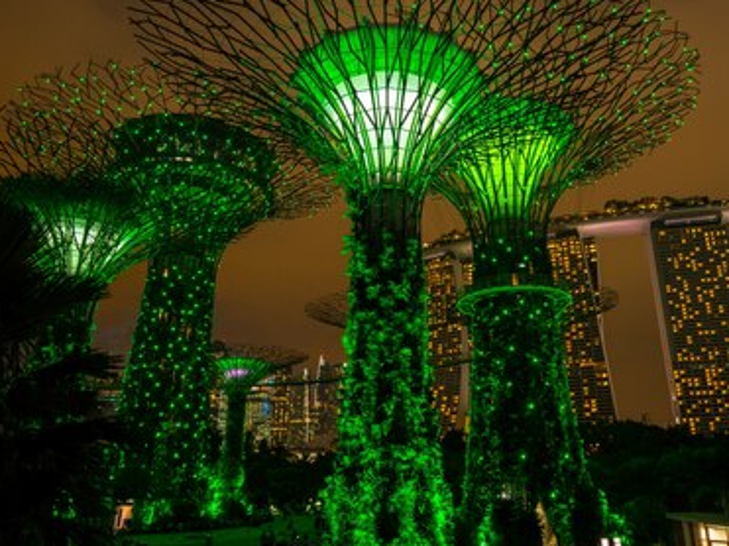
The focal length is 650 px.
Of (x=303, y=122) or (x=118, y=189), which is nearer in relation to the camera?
(x=303, y=122)

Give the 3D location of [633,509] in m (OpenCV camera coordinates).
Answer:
(9.47, 8.34, 21.99)

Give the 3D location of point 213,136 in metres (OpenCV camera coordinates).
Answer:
(-6.28, -5.79, 28.16)

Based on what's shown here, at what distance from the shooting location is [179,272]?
34385mm

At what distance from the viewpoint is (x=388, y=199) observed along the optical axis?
12459 mm

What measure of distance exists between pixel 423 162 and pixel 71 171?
12804 mm

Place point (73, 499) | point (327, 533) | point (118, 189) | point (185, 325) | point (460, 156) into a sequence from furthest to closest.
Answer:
point (185, 325), point (118, 189), point (460, 156), point (327, 533), point (73, 499)

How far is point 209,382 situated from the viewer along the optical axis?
34101mm

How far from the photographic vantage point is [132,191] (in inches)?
829

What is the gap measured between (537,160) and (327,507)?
12384mm

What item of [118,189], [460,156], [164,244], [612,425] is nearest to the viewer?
[460,156]

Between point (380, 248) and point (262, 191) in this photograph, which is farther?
point (262, 191)

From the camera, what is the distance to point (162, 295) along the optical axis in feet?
111

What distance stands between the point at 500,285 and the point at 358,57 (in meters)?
8.85

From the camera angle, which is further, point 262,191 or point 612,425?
point 612,425

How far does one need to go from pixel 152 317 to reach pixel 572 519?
2292 centimetres

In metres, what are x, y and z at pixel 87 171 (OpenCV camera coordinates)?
(-8.19, -3.06, 20.50)

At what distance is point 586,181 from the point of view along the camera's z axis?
797 inches

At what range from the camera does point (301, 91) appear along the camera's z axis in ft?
41.2

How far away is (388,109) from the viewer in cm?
1253

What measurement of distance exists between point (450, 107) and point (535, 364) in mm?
9077

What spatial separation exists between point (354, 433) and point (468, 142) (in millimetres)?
6327

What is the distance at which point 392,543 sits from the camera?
34.8ft
